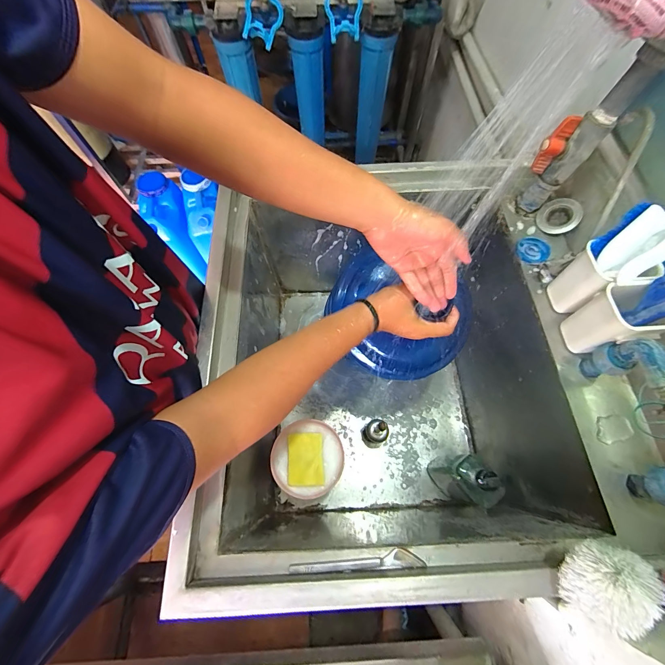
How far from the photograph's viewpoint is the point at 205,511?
0.398 meters

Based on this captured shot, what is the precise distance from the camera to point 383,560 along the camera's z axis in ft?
1.246

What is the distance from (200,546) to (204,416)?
0.657 feet

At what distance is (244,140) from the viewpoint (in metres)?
0.293

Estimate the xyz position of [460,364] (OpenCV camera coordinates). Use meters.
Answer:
(0.343, 0.085, 0.820)

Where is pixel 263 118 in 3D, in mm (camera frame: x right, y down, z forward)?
(-67, -208, 298)

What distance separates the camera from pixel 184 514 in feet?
1.250

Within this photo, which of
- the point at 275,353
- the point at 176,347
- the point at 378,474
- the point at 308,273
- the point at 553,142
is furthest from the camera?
the point at 308,273

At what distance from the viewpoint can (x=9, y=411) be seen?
15.4 cm

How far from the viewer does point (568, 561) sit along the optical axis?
32.7cm

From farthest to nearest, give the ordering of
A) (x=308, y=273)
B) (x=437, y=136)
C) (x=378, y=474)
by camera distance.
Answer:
(x=437, y=136) > (x=308, y=273) > (x=378, y=474)

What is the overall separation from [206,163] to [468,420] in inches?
31.26

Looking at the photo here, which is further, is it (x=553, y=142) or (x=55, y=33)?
(x=553, y=142)

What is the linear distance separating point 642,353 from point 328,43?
3.983 ft

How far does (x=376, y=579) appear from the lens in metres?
0.356

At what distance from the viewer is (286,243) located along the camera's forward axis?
758mm

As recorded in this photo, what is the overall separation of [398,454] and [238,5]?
1405mm

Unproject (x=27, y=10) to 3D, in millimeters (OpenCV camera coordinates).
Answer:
(-179, -188, 180)

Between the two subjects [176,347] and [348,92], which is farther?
[348,92]

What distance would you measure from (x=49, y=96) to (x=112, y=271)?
12.5cm

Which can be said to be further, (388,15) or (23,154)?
(388,15)

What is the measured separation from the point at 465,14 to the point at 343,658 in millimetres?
1656

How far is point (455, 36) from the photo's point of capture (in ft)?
3.352
